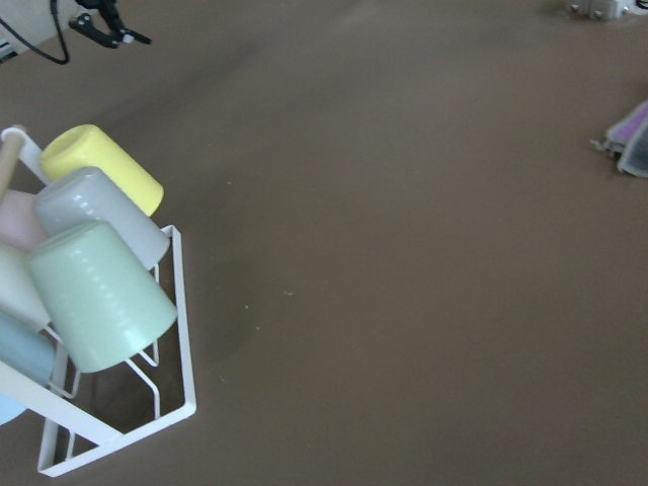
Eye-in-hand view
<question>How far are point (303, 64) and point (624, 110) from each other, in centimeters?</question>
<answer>~43.4 centimeters</answer>
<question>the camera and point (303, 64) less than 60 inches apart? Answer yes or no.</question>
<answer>Yes</answer>
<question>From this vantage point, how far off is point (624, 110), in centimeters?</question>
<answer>~43.5 centimeters</answer>
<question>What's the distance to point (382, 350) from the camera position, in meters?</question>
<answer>~0.356 meters</answer>
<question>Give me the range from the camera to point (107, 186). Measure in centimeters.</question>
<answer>~35.9 centimeters</answer>
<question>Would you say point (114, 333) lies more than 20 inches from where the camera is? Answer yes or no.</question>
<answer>No</answer>
